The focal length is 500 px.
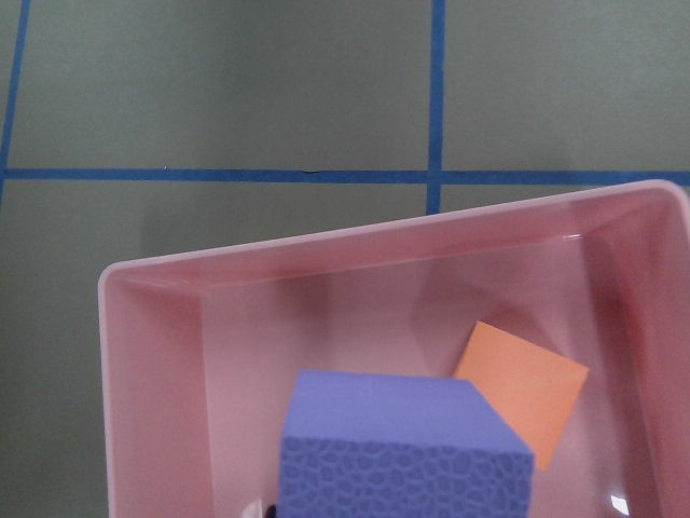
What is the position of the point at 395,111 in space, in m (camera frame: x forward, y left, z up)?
(0.377, -0.038, 0.110)

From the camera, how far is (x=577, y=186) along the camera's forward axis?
341 mm

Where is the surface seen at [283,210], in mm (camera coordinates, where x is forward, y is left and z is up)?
(390, 49, 36)

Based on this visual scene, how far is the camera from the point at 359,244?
292 mm

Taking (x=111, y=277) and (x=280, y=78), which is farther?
(x=280, y=78)

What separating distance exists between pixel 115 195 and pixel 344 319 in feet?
0.75

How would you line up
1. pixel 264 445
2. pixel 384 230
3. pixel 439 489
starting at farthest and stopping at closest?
pixel 264 445, pixel 384 230, pixel 439 489

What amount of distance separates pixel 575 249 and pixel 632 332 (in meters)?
0.06

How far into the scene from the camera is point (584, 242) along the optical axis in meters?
0.33

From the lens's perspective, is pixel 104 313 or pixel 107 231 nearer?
pixel 104 313

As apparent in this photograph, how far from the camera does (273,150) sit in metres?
0.40

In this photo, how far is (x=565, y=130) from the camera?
346mm

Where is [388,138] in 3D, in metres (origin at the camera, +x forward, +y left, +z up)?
(0.375, -0.033, 0.089)

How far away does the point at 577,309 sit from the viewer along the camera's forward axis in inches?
12.93

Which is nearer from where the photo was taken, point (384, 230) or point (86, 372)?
point (384, 230)

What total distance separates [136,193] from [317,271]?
0.588 ft

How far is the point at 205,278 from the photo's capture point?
0.36 metres

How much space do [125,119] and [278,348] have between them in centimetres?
24.4

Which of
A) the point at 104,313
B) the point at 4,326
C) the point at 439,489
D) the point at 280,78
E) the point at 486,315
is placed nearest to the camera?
the point at 439,489

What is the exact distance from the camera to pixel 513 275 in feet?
1.11

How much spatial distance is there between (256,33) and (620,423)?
39.5cm

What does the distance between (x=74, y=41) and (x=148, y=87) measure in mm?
97

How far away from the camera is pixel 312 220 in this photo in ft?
1.26
